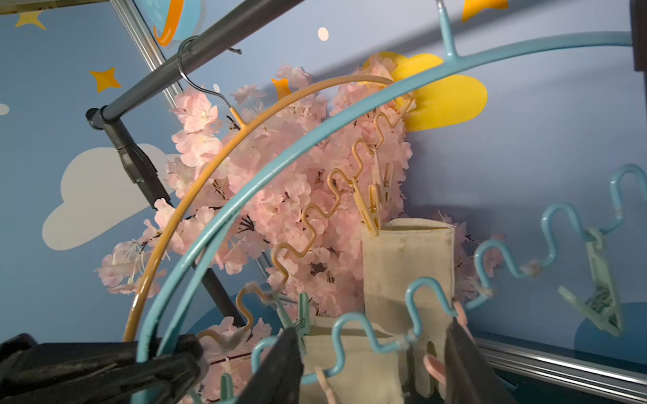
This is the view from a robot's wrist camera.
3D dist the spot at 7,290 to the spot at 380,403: 73.3 centimetres
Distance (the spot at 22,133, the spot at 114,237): 25.3 centimetres
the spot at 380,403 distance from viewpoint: 34.1 centimetres
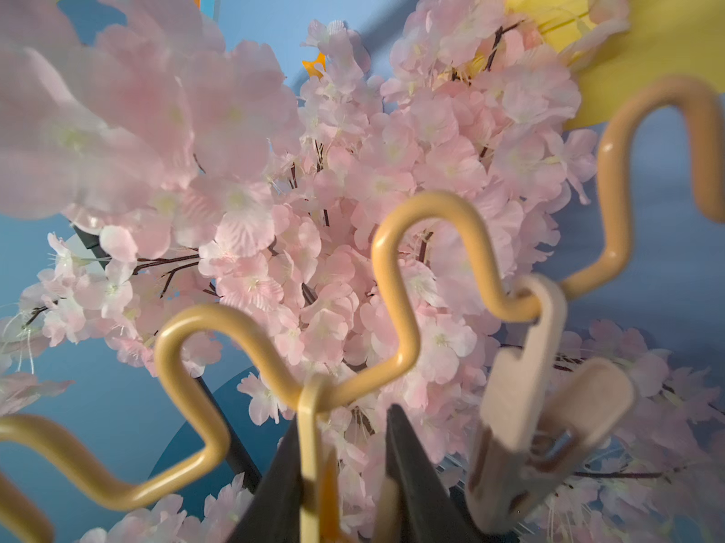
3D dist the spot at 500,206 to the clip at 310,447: 13.3 centimetres
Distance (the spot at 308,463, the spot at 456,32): 22.7 centimetres
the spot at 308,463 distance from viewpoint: 8.1 centimetres
